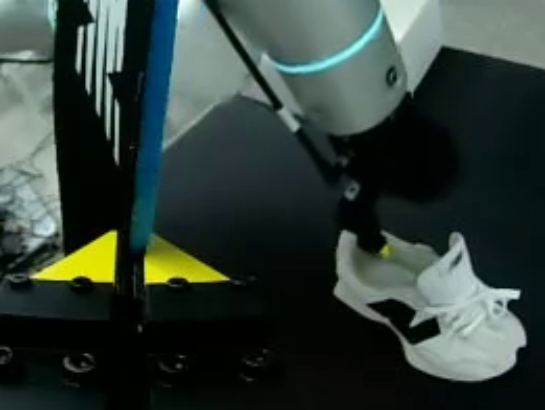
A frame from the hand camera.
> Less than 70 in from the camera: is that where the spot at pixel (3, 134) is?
no
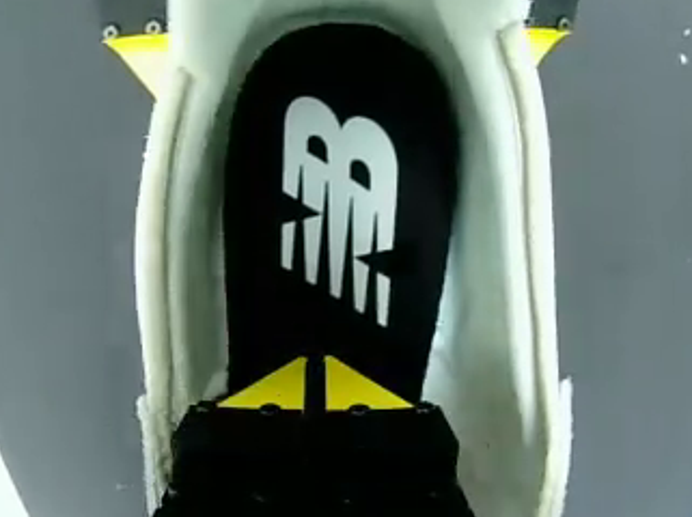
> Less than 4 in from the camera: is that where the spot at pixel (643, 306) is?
no
